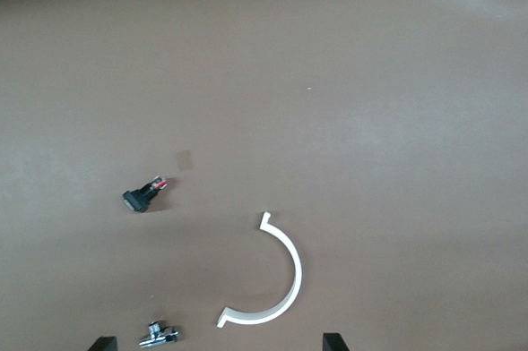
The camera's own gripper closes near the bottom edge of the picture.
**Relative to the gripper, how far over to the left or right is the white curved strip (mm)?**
92 right

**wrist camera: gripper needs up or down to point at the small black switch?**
up

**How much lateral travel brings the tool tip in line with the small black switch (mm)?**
137 left

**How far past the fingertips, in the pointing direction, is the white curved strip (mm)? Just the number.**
362

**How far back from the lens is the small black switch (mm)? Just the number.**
515

